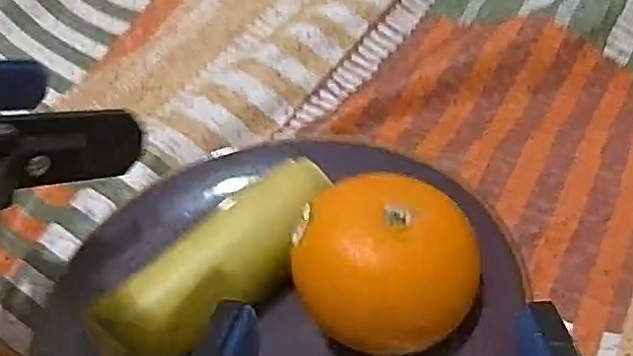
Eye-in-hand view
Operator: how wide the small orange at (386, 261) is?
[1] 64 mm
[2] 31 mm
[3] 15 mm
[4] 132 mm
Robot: [1] 64 mm
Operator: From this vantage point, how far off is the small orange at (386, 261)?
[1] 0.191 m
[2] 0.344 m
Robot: [1] 0.191 m
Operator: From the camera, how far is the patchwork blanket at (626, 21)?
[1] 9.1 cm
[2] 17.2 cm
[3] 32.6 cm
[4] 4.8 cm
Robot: [3] 32.6 cm
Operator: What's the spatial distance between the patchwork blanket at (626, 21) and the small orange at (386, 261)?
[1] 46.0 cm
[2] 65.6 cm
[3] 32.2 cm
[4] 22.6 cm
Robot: [4] 22.6 cm
